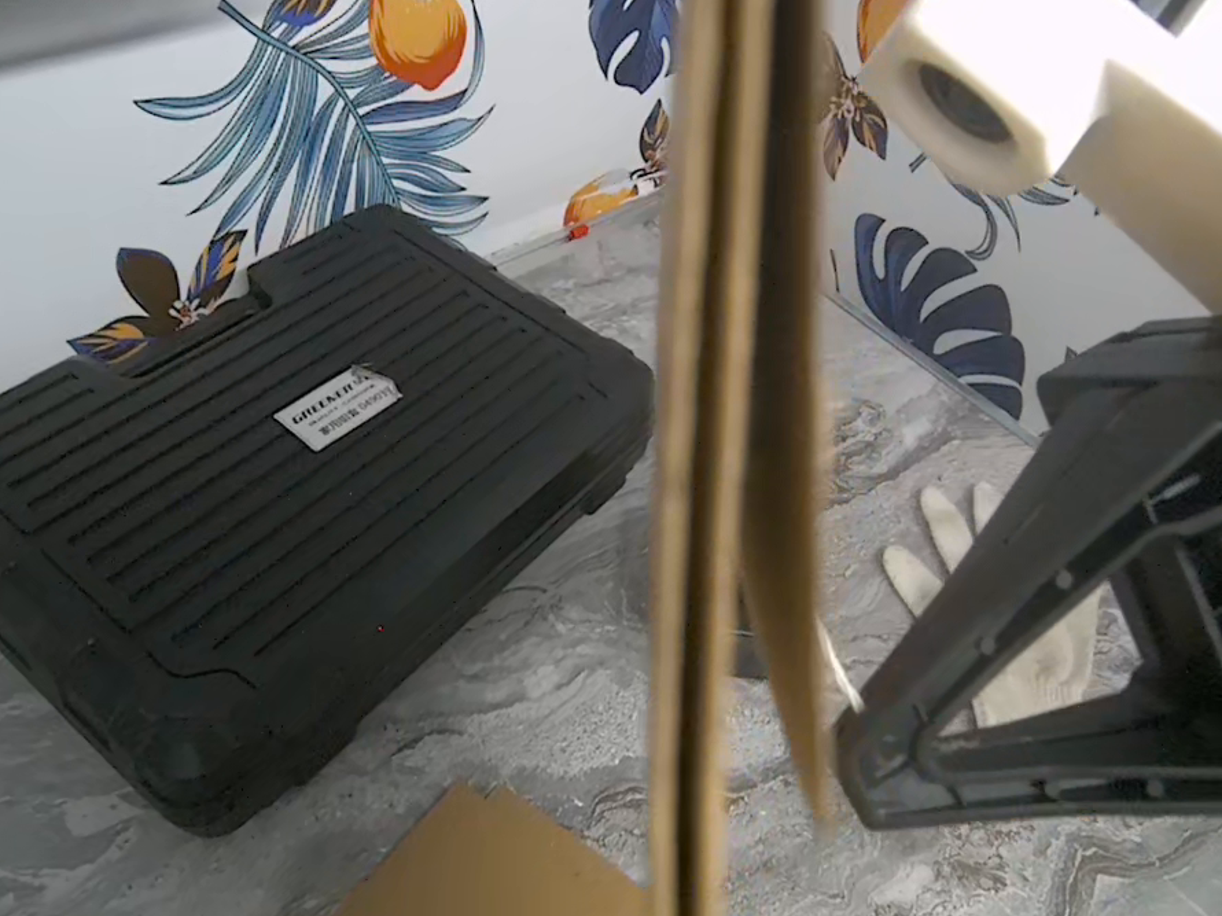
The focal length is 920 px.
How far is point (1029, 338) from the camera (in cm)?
77.1
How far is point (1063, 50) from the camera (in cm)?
12.7
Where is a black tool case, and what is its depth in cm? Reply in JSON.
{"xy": [213, 530], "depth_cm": 47.7}
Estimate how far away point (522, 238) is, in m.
0.820
